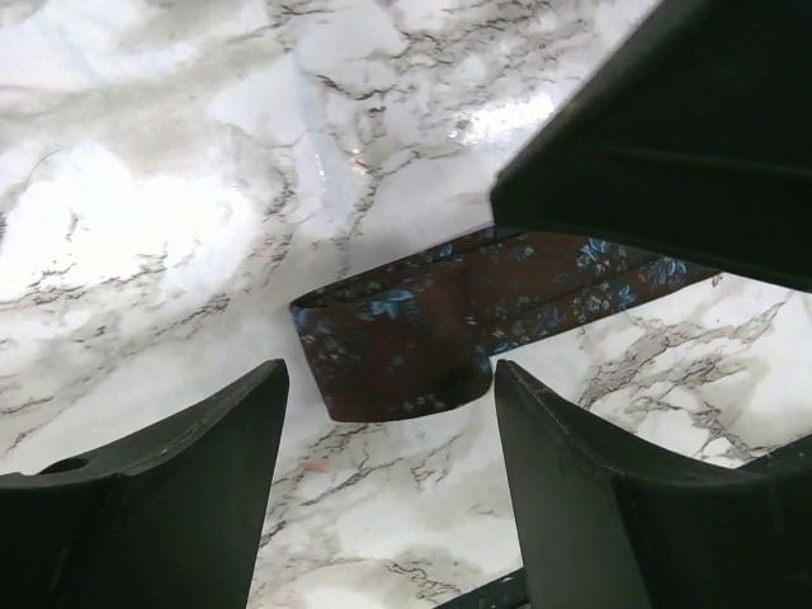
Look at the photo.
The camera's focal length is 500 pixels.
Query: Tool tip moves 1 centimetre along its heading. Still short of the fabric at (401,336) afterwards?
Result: Yes.
